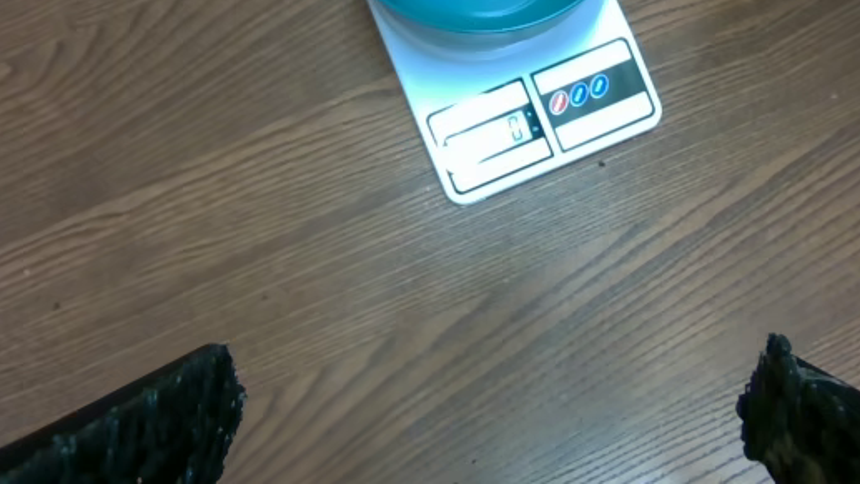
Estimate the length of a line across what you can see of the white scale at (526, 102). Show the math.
Physical size ≈ 15.1 cm
Opposite edges: (409, 105), (624, 19)
Size in the image = √((624 − 409)² + (105 − 19)²) = 232 px
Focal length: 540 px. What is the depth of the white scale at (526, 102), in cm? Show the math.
Depth = focal length × physical size ÷ size in the image = 540 × 15.1 ÷ 232 = 35.1 cm
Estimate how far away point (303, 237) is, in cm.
35.8
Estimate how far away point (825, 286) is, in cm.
35.6
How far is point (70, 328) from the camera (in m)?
0.351
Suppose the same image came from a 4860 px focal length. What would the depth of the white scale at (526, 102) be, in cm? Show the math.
Depth = focal length × physical size ÷ size in the image = 4860 × 15.1 ÷ 232 = 316.3 cm
